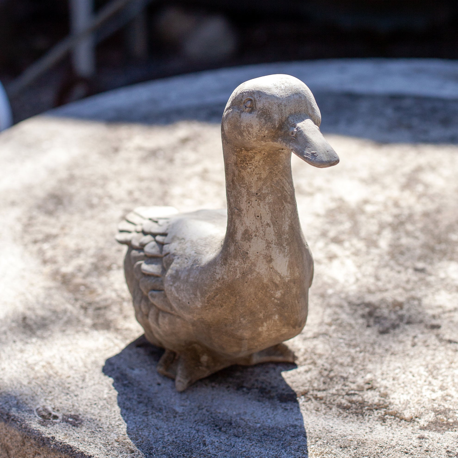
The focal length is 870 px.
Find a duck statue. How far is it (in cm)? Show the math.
Pixel: (233, 249)
Endpoints: (178, 390), (293, 77)
Size in the image = √((293 - 178)² + (390 - 77)²) = 333 px
Real size ≈ 28.0 cm
Depth = focal length × real size / size in the image = 870 × 28.0 / 333 = 73.2 cm
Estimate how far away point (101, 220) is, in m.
1.068
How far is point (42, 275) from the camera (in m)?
0.955
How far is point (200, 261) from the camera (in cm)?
74.3
